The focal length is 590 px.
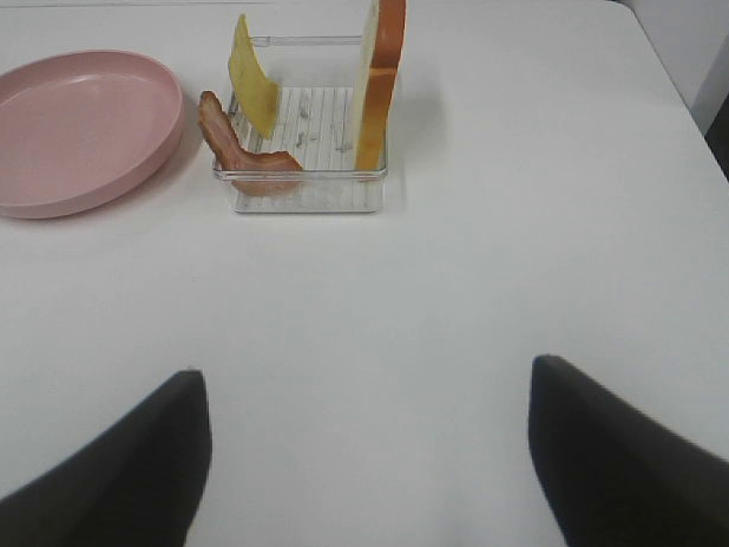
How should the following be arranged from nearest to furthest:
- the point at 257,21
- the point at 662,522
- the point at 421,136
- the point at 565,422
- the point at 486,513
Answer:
1. the point at 662,522
2. the point at 565,422
3. the point at 486,513
4. the point at 421,136
5. the point at 257,21

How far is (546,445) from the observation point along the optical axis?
113mm

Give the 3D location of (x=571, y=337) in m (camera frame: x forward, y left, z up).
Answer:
(0.397, -0.138, -0.042)

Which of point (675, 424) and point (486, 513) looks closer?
point (486, 513)

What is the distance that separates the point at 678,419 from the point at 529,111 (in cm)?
30.0

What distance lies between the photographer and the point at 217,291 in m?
0.43

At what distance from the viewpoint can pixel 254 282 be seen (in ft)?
1.42

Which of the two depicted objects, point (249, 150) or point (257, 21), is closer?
point (249, 150)

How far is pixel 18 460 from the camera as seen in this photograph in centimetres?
35.7

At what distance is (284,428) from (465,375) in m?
0.12

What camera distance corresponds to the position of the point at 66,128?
53.4 cm

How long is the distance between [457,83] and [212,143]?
0.26 m

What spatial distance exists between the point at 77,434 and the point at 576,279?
34.5 cm

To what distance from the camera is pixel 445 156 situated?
510 mm

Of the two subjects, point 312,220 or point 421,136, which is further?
point 421,136

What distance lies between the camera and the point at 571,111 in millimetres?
541

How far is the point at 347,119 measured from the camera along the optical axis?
543mm

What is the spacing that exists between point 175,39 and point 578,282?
1.590 ft

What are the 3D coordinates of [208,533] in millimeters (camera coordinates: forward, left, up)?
(330, 85, -141)

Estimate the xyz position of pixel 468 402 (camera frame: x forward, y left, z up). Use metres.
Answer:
(0.371, -0.065, -0.080)

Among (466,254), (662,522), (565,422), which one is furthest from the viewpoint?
(466,254)

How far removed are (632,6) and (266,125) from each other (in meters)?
0.43

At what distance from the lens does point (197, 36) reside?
63.2cm
